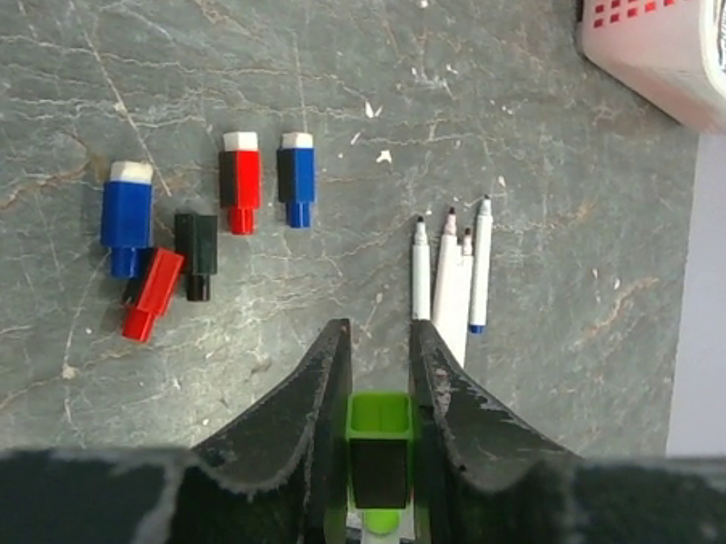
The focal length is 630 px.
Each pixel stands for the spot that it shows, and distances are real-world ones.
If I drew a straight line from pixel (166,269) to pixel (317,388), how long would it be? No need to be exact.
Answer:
About 141 millimeters.
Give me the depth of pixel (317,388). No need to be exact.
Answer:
About 101 millimeters.
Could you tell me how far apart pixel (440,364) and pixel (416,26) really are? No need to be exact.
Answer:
About 265 millimeters.
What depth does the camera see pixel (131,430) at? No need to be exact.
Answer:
About 236 millimeters.
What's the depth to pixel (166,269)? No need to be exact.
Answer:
About 226 millimeters.
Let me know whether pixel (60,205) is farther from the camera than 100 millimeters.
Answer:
Yes.
